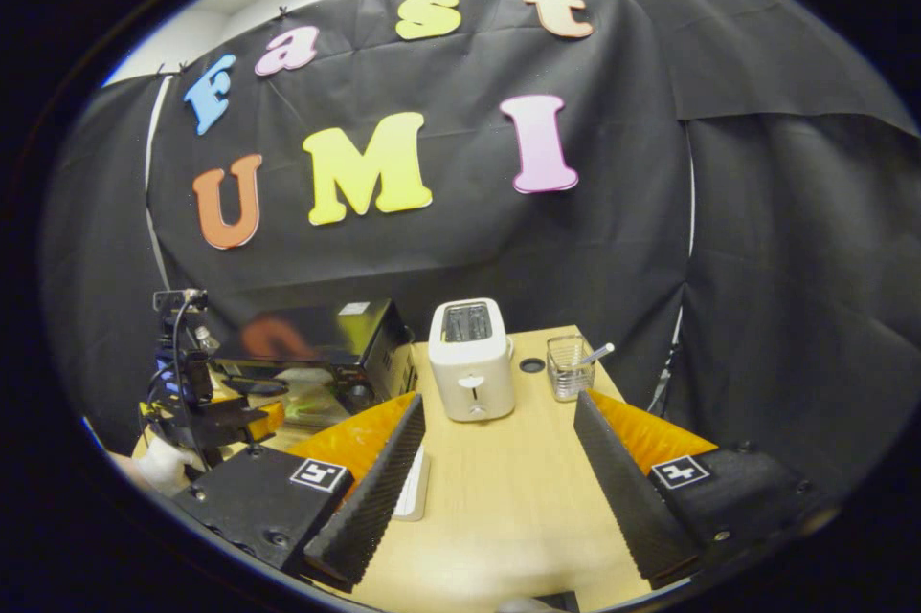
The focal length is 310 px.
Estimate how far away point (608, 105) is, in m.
0.656
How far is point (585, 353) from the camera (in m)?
0.514
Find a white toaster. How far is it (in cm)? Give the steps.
Position in the image: (468, 341)
Edges: (430, 361), (511, 357)
Size in the image = sqrt((511 - 430)^2 + (361 - 357)^2) = 81 px
True size: about 11.3 cm
Depth = focal length * true size / size in the image = 310 * 11.3 / 81 = 43.2 cm
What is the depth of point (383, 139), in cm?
68.9
